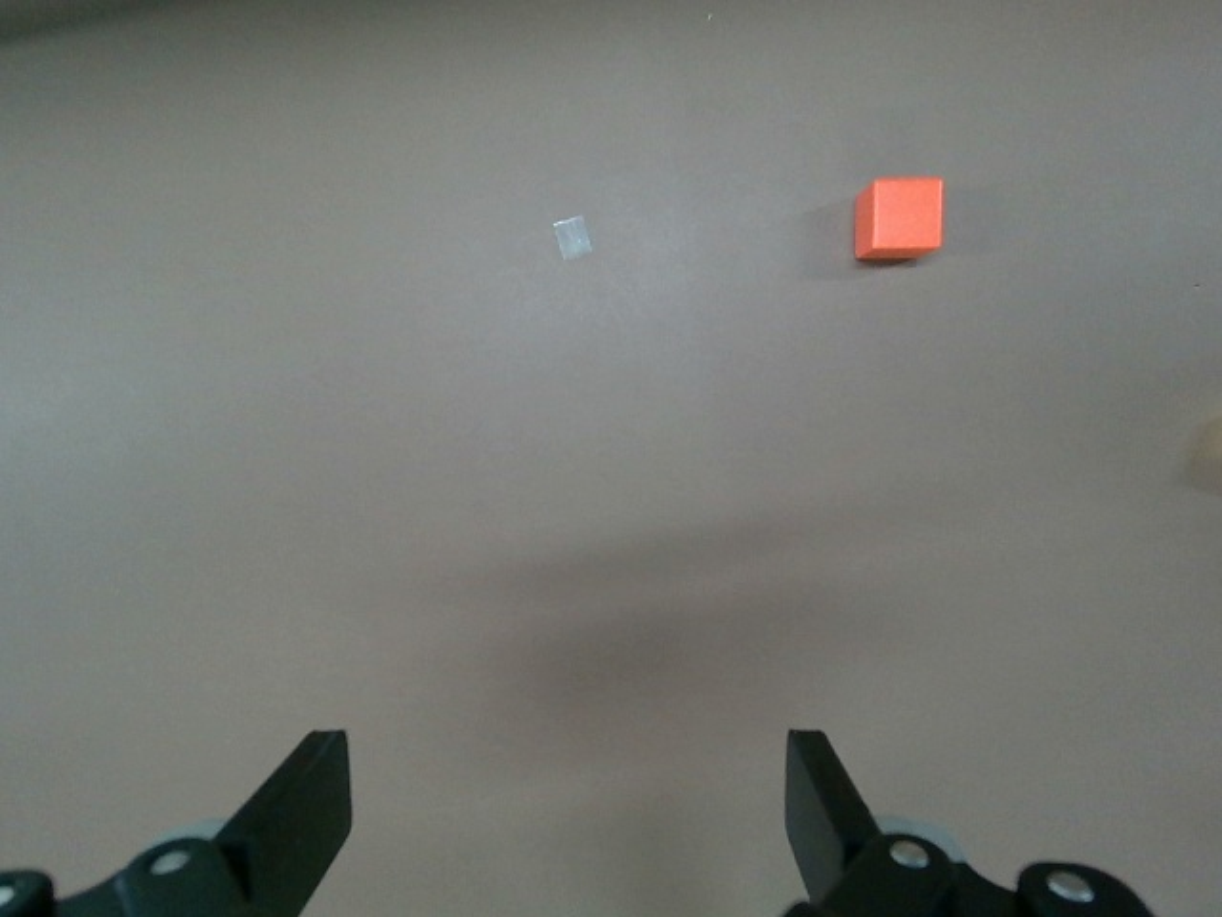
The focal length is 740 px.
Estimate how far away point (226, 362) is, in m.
0.608
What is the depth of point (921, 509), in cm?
59.8
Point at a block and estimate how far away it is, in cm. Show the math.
Pixel: (898, 209)
Endpoints: (856, 217), (942, 217)
Apparent size = 942 − 856 = 86 px
True size ≈ 6.0 cm
Depth = focal length × true size / apparent size = 740 × 6.0 / 86 = 51.6 cm
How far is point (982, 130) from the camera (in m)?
0.560
